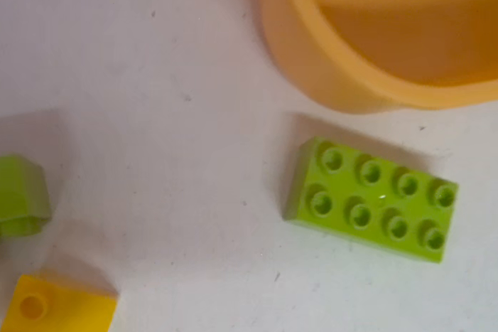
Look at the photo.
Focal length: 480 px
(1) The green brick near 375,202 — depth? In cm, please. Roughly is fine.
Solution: 19 cm
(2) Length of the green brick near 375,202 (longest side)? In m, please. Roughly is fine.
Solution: 0.07 m
